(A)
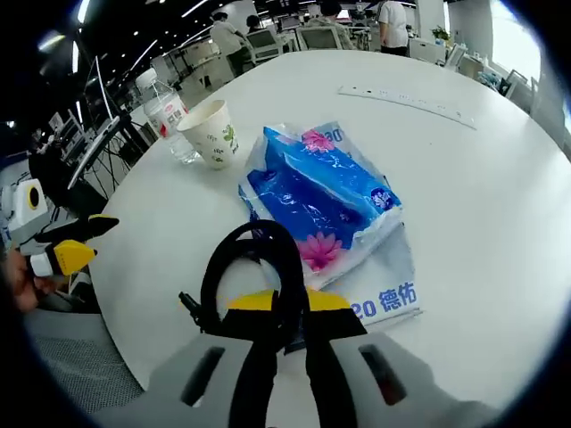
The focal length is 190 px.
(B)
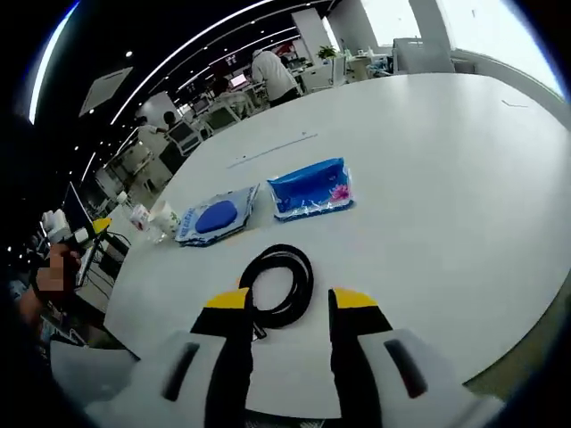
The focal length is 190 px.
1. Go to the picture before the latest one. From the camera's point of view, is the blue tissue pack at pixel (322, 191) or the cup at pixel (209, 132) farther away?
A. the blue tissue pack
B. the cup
B. the cup
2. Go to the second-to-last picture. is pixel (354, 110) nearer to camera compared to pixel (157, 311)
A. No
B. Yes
A. No
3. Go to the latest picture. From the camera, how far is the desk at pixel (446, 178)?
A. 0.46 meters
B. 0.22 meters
B. 0.22 meters
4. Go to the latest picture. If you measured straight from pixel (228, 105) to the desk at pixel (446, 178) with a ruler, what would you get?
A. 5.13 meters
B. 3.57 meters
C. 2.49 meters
C. 2.49 meters
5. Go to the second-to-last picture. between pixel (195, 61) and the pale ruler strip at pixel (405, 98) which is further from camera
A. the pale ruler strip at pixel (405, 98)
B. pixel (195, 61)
B. pixel (195, 61)
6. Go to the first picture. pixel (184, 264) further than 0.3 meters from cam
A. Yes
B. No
B. No
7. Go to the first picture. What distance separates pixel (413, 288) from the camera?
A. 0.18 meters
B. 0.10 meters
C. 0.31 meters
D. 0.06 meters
B. 0.10 meters
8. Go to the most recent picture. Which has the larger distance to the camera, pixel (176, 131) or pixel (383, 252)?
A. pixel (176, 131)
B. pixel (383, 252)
A. pixel (176, 131)
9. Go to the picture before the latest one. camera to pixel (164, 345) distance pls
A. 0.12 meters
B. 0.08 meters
A. 0.12 meters
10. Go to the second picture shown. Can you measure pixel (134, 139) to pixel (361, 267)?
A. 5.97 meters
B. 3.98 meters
A. 5.97 meters
